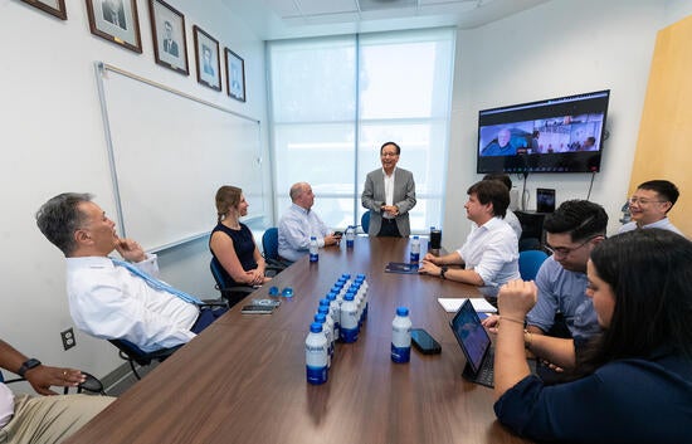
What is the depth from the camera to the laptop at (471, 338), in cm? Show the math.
Opposite edges: (466, 299), (488, 387)
True span parallel to the image plane ≈ 30.5 cm
Span in the image = √((488 − 466)² + (387 − 299)²) = 91 px
Focal length ≈ 300 px
Depth = focal length × true span ÷ span in the image = 300 × 30.5 ÷ 91 = 100.5 cm
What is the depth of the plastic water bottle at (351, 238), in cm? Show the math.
Opposite edges: (350, 225), (351, 248)
True span parallel to the image plane ≈ 21.0 cm
Span in the image = √((351 − 350)² + (248 − 225)²) = 23 px
Depth = focal length × true span ÷ span in the image = 300 × 21.0 ÷ 23 = 273.9 cm
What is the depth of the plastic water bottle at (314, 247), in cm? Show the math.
Opposite edges: (314, 236), (313, 262)
True span parallel to the image plane ≈ 19.2 cm
Span in the image = √((314 − 313)² + (262 − 236)²) = 26 px
Depth = focal length × true span ÷ span in the image = 300 × 19.2 ÷ 26 = 221.5 cm
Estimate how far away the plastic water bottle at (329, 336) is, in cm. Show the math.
Opposite edges: (317, 308), (332, 356)
True span parallel to the image plane ≈ 16.7 cm
Span in the image = √((332 − 317)² + (356 − 308)²) = 50 px
Depth = focal length × true span ÷ span in the image = 300 × 16.7 ÷ 50 = 100.2 cm
